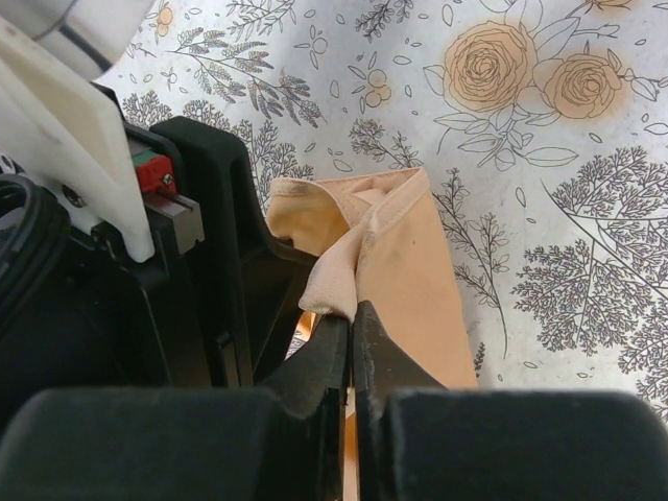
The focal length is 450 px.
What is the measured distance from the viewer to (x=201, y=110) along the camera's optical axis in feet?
0.87

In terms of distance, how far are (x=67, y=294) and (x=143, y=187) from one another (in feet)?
0.10

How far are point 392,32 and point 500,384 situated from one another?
17.3 cm

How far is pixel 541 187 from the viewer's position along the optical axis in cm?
19.2

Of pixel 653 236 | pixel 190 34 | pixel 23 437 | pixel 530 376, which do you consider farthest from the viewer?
pixel 190 34

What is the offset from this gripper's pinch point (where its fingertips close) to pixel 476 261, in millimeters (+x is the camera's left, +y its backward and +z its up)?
(-60, -56, 15)

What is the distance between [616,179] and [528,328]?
73mm

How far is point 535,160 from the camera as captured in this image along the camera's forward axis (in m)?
0.19

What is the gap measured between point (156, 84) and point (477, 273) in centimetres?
21.8

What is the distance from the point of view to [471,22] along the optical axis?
20.0cm

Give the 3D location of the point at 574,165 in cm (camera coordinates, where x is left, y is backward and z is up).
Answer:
(-10.2, -18.6, 3.6)

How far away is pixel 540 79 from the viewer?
0.19 m

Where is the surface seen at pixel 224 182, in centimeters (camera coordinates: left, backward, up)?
(2.3, -9.8, 1.5)

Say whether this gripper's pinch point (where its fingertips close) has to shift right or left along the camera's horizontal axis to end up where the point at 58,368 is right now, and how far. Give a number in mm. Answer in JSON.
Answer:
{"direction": "left", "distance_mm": 62}

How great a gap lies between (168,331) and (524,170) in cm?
16.1

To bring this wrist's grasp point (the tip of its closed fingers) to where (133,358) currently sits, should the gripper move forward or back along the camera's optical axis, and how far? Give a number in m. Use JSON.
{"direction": "back", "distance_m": 0.044}

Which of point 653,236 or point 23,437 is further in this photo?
point 653,236

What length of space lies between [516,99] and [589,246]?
0.07 meters

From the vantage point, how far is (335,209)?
196 millimetres

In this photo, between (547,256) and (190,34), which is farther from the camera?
(190,34)

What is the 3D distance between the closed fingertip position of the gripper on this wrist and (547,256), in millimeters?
99

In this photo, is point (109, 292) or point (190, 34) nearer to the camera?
point (109, 292)

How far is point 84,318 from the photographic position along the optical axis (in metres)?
0.10

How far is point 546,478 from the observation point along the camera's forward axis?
0.094 ft

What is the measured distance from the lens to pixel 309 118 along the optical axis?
0.24 m

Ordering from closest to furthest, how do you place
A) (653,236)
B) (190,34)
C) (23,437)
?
(23,437) < (653,236) < (190,34)

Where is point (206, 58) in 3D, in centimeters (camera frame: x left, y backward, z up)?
(7.3, -26.1, 10.9)
